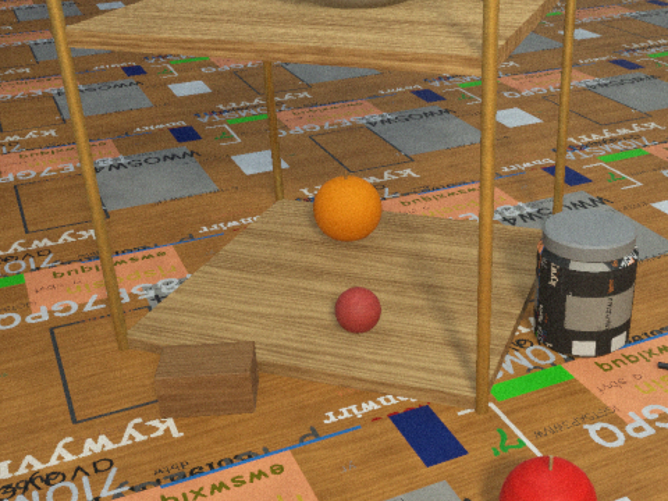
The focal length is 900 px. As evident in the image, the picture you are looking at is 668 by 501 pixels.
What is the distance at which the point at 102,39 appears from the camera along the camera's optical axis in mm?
670

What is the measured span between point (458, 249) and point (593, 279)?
8.83 inches

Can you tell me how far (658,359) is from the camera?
0.728 metres

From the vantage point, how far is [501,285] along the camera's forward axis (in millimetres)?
833

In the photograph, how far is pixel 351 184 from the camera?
909 millimetres

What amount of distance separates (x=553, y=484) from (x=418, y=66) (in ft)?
0.906

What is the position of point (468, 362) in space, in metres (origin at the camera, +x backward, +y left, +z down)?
(-0.721, -0.109, 0.091)

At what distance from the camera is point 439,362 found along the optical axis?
0.724m

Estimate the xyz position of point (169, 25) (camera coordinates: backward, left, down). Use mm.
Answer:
(-678, 119, -163)

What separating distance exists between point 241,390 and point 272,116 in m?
0.403

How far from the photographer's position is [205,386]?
0.688 metres

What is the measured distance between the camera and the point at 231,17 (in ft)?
2.284

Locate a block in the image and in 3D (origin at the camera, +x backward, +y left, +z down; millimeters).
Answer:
[208, 380], at (-686, 94, 98)

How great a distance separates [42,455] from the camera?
0.672m
